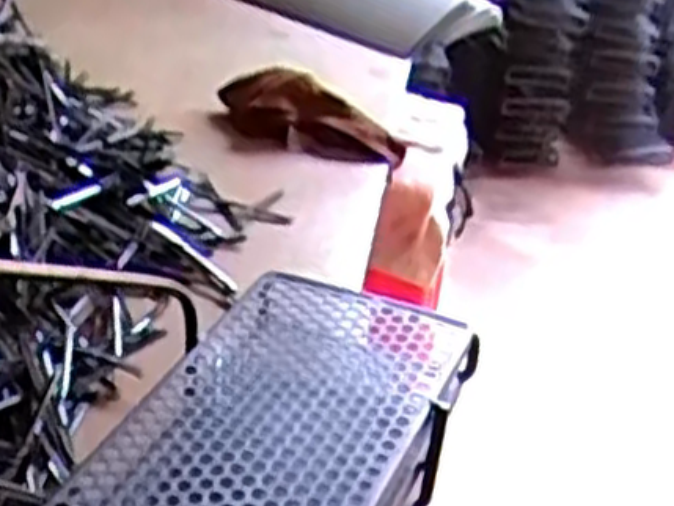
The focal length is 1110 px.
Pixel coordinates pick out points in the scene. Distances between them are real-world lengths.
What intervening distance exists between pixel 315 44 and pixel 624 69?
45.73 inches

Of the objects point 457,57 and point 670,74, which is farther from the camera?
point 670,74

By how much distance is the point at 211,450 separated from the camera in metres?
0.560

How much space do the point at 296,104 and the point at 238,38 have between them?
6.49 inches

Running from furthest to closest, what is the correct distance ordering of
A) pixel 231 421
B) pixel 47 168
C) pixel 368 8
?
pixel 368 8 → pixel 47 168 → pixel 231 421

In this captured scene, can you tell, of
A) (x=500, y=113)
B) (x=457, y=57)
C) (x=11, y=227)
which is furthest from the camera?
(x=500, y=113)

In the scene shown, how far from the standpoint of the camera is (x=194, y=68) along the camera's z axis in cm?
108.1

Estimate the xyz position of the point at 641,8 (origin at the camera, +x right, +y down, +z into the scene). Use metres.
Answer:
(0.586, -0.470, 2.174)

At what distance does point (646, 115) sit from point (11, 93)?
1.675 m

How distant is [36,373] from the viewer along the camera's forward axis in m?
0.669

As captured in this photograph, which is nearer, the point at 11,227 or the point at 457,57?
the point at 11,227

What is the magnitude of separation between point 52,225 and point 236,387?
10.42 inches

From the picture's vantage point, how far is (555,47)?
2.017 metres

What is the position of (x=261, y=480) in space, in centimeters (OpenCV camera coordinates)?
(-3.7, 11.2, 54.3)

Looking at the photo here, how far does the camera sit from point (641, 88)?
224.5cm

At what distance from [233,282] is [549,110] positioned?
1.375 m

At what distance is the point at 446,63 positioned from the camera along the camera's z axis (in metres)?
1.855

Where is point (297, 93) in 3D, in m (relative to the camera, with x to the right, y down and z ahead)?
(-0.036, -0.146, 1.014)

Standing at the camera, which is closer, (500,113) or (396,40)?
(396,40)

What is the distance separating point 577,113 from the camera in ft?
7.120

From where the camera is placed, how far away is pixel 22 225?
76.9 centimetres

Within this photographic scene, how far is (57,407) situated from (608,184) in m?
1.729

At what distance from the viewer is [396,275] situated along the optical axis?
4.234 feet
